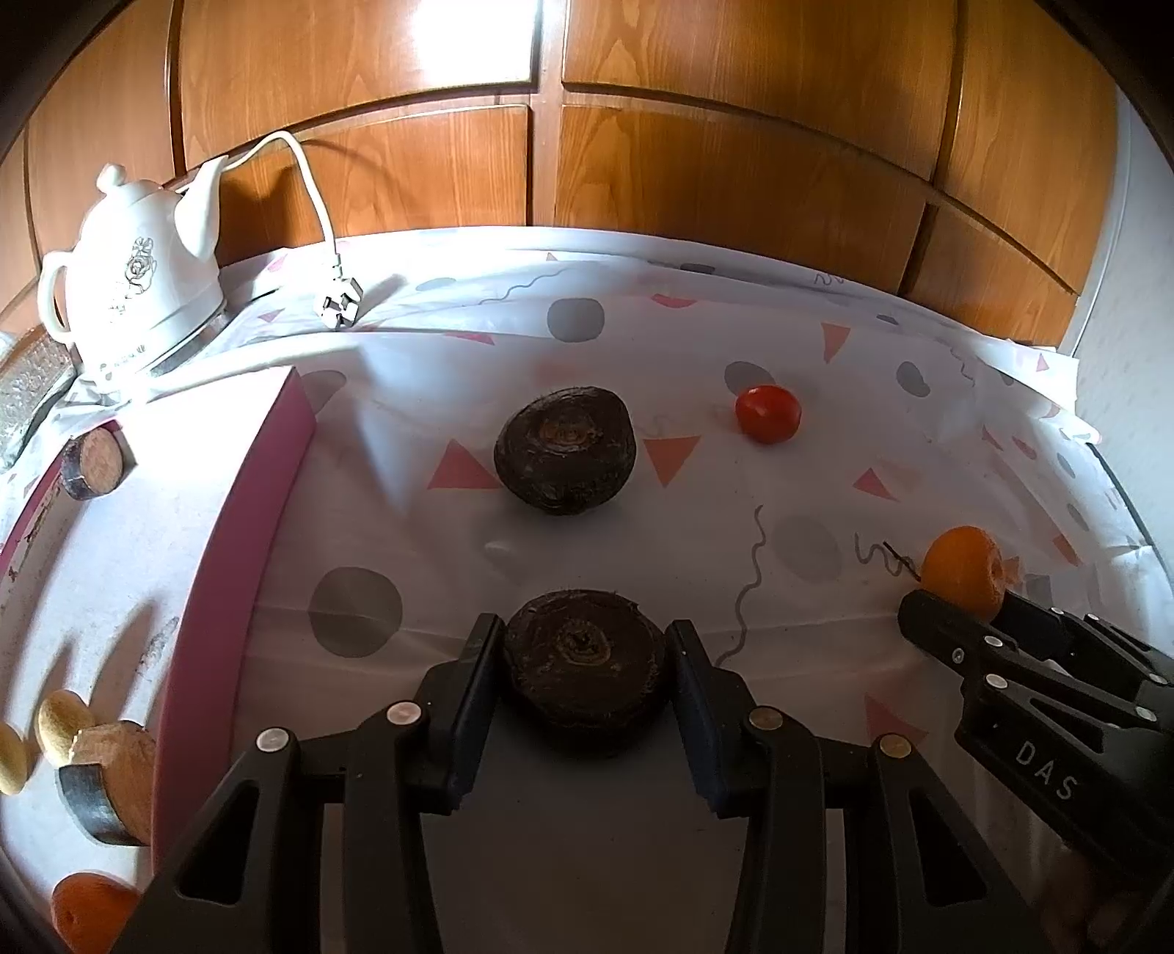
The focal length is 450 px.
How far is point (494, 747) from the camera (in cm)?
9.5
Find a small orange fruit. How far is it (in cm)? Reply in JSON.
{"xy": [963, 564], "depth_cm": 11.7}
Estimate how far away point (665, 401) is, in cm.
20.4
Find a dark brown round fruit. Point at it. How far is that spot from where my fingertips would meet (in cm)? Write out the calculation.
Where the fingertips would meet: pixel (582, 628), depth ≈ 13.1 cm
Dark brown round fruit: pixel (564, 452), depth ≈ 13.9 cm
Ahead = object depth − fingertip depth = 13.9 − 13.1 = 0.8 cm
Right of the fingertips ≈ -0.5 cm
Down from the fingertips ≈ -5.3 cm
Distance = √(ahead² + right² + down²) = √(0.8² + (-0.5)² + (-5.3)²) = 5.4 cm
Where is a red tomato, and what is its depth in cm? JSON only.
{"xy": [768, 412], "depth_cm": 18.3}
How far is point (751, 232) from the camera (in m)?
0.328
